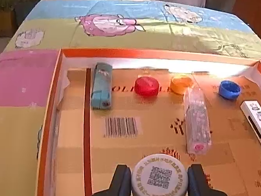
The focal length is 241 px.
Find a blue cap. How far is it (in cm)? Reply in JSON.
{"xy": [228, 89], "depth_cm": 32.2}
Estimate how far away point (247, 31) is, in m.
0.56
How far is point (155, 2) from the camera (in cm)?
57.0
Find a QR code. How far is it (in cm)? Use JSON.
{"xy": [160, 182], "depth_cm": 11.6}
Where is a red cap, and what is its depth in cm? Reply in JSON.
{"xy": [145, 86], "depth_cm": 28.5}
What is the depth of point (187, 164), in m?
0.23
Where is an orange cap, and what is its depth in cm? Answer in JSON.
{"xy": [181, 83], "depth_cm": 30.5}
